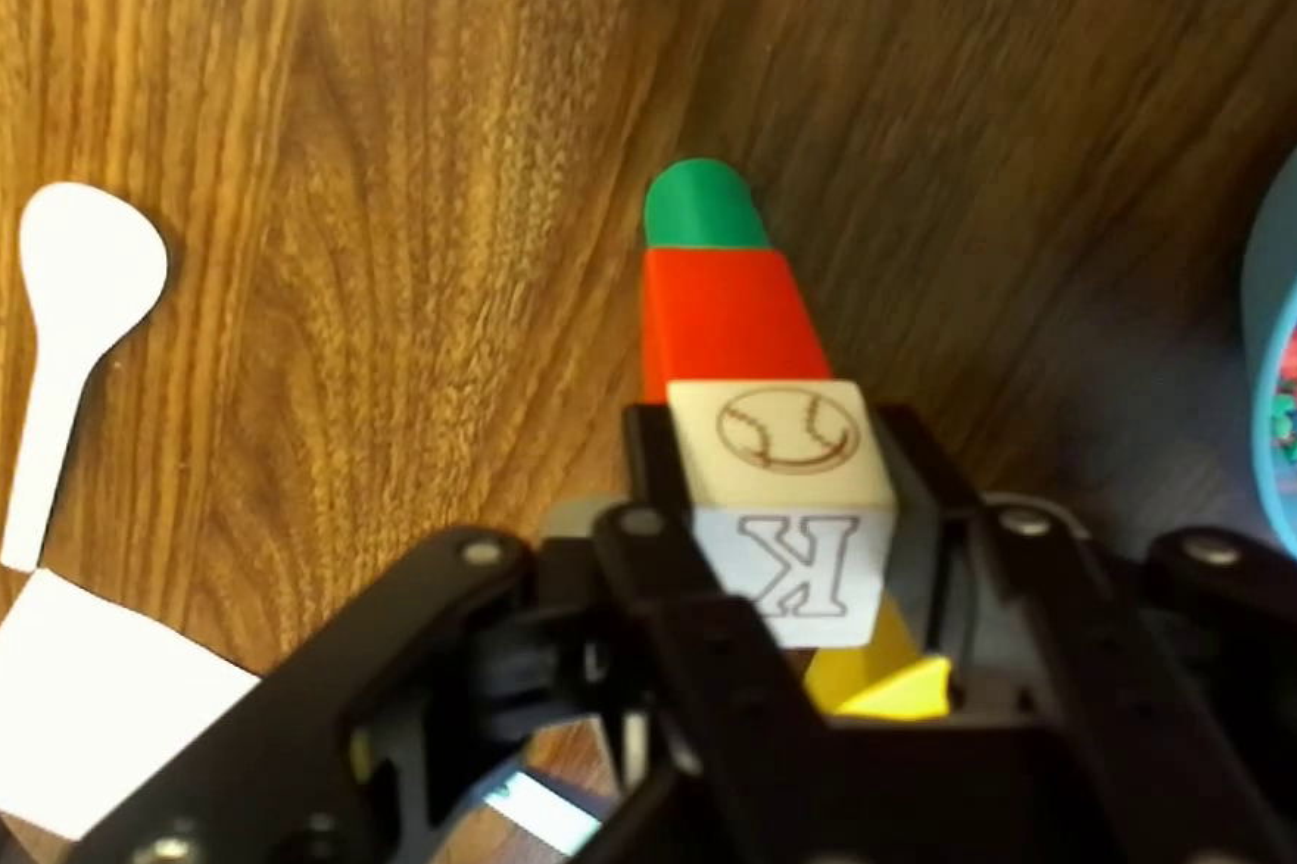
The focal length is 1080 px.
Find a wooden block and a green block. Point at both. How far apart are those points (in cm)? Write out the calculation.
Wooden block: at (775, 436), depth: about 15.6 cm
Green block: at (697, 211), depth: about 25.2 cm
Gap in the image plane: about 4.6 cm
Depth gap = 25.2 - 15.6 = 9.6 cm
Total distance = sqrt(gap in the image plane^2 + depth gap^2) = sqrt(4.6^2 + 9.6^2) = 10.6 cm
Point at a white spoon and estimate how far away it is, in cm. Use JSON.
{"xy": [94, 259], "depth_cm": 28.8}
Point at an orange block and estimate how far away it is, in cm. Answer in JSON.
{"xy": [722, 303], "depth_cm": 20.5}
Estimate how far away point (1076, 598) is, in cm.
10.5
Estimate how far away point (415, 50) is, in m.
0.267
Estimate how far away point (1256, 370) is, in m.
0.245
